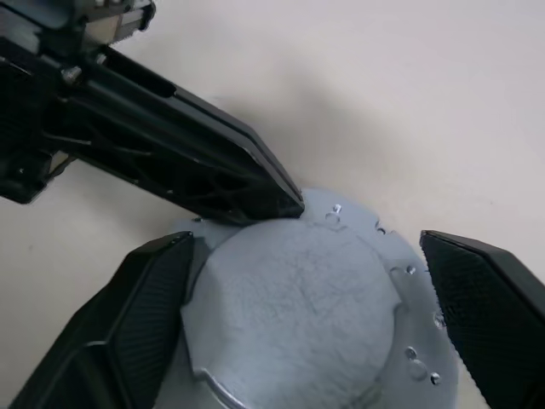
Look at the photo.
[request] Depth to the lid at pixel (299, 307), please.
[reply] 0.082 metres
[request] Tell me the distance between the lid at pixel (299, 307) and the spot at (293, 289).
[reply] 0.005 metres
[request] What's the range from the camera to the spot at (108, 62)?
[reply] 0.085 metres
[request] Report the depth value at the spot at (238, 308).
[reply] 0.081 metres
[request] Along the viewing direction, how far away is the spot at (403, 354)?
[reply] 0.080 metres
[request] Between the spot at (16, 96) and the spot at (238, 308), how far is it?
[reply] 0.069 metres
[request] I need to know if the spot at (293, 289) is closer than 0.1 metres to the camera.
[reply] Yes
